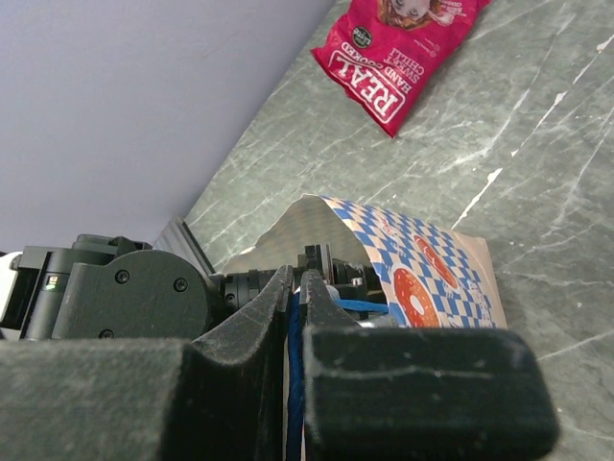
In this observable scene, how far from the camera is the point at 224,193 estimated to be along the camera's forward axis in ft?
2.626

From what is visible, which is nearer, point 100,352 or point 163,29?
point 100,352

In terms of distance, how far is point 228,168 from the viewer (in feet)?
2.678

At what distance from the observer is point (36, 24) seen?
1.831ft

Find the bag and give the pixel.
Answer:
(422, 274)

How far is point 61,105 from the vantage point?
630 mm

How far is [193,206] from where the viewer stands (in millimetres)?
887

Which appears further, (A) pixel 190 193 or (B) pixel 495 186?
(A) pixel 190 193

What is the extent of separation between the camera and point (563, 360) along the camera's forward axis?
1.259 ft

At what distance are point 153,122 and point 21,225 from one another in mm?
313

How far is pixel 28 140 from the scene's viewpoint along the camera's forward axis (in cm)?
63.1

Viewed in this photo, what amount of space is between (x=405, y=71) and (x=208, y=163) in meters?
0.483

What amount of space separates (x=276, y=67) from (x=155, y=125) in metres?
0.280

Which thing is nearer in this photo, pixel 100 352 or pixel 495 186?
pixel 100 352

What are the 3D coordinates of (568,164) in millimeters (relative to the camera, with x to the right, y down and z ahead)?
(295, -73, 433)

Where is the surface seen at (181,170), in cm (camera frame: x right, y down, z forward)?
(-28.9, -12.5, 82.1)

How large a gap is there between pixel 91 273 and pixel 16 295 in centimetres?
8.7

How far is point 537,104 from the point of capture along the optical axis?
1.551ft
